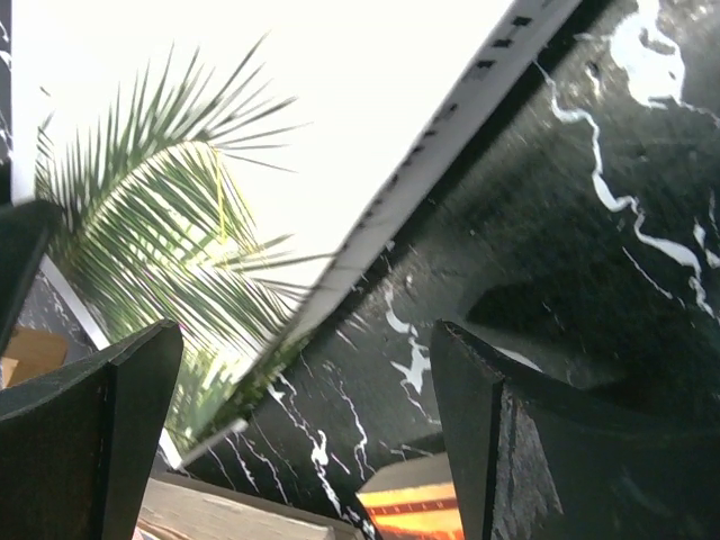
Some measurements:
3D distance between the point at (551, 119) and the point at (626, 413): 75 millimeters
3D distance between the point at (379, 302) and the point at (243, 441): 144 millimeters
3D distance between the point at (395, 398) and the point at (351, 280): 52 millimeters
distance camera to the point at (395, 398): 187 millimeters
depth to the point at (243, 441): 267 millimeters
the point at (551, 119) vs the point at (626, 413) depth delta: 45 millimeters
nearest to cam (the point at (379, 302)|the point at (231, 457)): the point at (379, 302)
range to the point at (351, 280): 168 millimeters
